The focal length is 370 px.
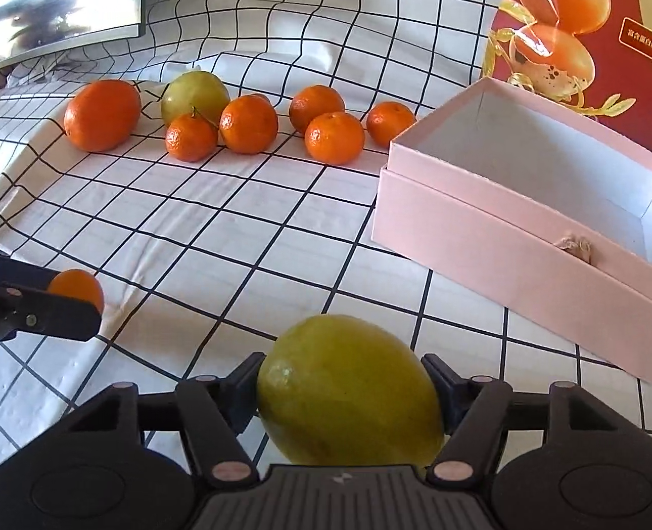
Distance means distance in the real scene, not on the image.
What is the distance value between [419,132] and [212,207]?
0.146 metres

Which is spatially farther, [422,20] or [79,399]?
[422,20]

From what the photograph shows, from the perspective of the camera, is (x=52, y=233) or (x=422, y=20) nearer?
(x=52, y=233)

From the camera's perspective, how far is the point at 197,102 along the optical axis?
293 millimetres

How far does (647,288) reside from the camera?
132 millimetres

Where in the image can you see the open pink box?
[515, 275]

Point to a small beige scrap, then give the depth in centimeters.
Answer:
(576, 247), 14.9 centimeters

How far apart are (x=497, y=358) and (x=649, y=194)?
248 millimetres

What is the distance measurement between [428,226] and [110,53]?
557 millimetres

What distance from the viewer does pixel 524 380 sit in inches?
6.47

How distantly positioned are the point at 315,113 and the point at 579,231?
0.224 meters

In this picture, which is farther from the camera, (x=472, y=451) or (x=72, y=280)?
(x=72, y=280)

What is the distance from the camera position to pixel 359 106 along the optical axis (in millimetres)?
375

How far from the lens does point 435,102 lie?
368mm

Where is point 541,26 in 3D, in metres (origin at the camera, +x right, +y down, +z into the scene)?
(0.189, -0.216, 0.247)

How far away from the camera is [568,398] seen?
0.073 meters

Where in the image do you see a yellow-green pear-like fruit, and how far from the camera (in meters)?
(348,396), 0.093 meters

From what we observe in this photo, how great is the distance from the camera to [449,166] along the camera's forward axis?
0.561ft

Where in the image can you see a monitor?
(45,7)

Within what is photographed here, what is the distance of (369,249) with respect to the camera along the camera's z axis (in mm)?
227

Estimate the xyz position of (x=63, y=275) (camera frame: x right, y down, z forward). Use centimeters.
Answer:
(-13.0, 0.5, 15.4)
